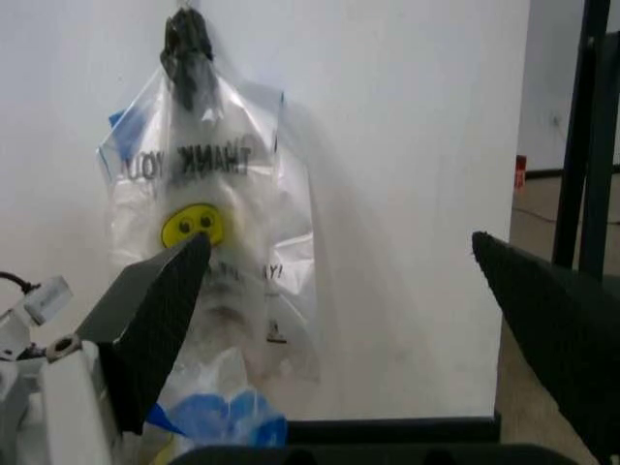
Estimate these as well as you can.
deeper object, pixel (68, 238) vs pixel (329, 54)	Pixel (68, 238).
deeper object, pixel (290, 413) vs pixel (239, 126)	Pixel (290, 413).
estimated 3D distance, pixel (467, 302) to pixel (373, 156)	26cm.
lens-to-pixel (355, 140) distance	50cm.
